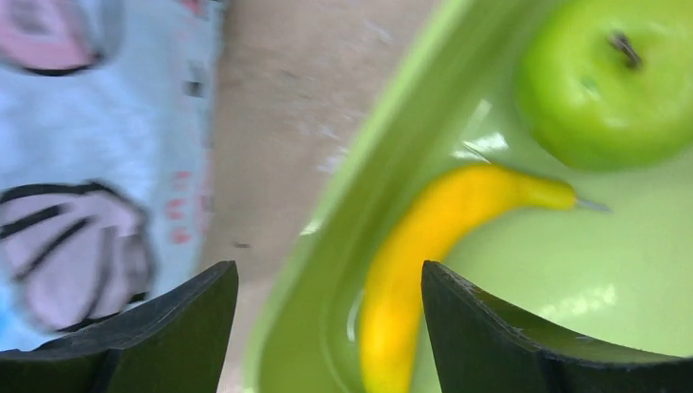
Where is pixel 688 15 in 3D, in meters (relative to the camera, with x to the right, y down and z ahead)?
(0.117, -0.062, 0.145)

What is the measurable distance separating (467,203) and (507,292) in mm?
64

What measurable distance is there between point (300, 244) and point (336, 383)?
4.38 inches

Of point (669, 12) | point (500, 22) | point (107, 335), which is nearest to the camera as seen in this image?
point (107, 335)

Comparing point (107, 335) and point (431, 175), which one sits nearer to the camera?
point (107, 335)

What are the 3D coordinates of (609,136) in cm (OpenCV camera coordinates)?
(9.9, -2.2, 15.9)

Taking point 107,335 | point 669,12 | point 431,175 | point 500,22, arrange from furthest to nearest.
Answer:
point 431,175
point 500,22
point 669,12
point 107,335

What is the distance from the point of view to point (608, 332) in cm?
21.9

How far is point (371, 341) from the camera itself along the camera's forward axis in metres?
0.213

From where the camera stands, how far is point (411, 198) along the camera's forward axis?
0.764 ft

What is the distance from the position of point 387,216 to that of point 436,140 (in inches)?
1.93

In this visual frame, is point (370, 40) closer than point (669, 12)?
No

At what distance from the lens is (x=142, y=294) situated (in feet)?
0.578

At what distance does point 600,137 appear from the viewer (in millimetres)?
160

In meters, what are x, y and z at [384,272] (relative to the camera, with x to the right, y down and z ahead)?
(0.019, 0.038, 0.209)

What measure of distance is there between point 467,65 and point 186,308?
168 millimetres

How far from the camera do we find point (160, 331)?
0.081m

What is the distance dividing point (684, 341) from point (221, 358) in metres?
0.227

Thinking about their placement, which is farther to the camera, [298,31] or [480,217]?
[298,31]

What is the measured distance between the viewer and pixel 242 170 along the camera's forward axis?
0.267 m

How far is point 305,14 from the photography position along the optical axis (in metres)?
0.252

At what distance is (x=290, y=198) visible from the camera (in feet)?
0.855

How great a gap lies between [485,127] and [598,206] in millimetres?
70
